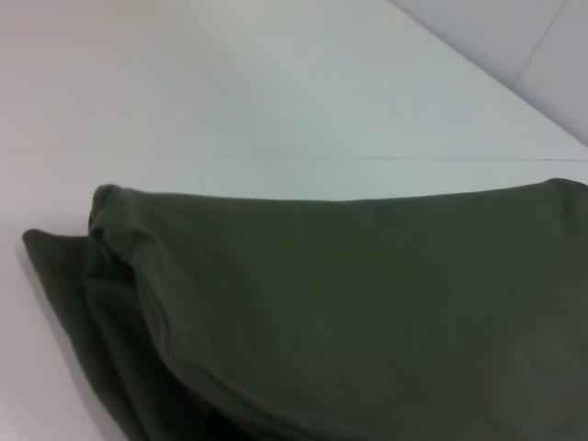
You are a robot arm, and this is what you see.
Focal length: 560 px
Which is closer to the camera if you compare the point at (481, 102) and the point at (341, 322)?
the point at (341, 322)
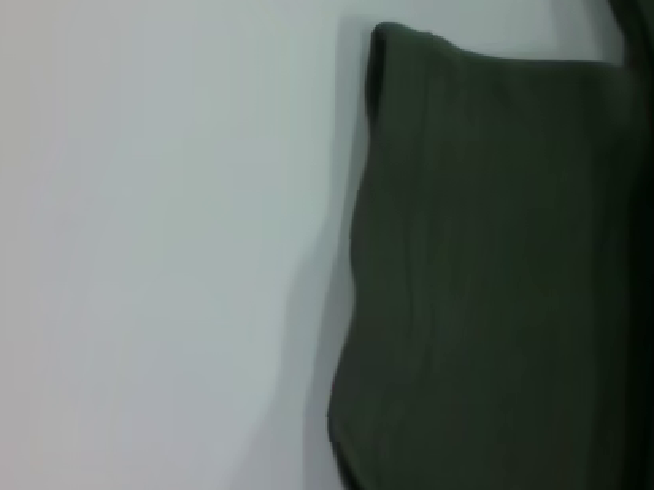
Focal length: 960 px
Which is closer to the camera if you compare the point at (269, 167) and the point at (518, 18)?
the point at (269, 167)
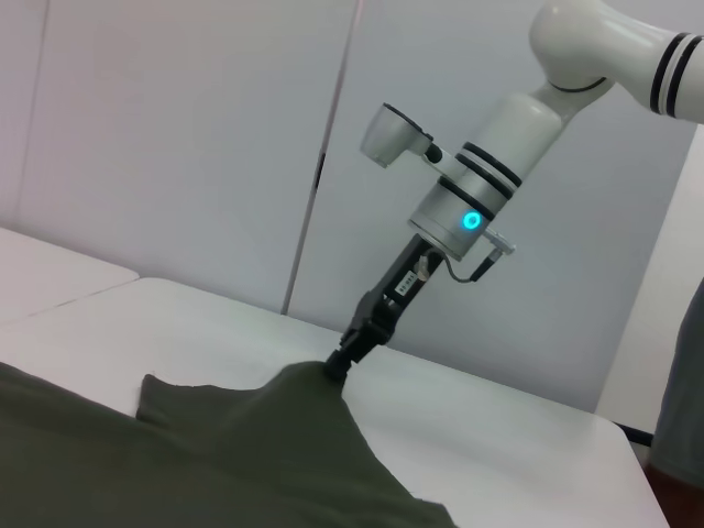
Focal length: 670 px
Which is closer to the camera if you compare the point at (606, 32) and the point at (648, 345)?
the point at (606, 32)
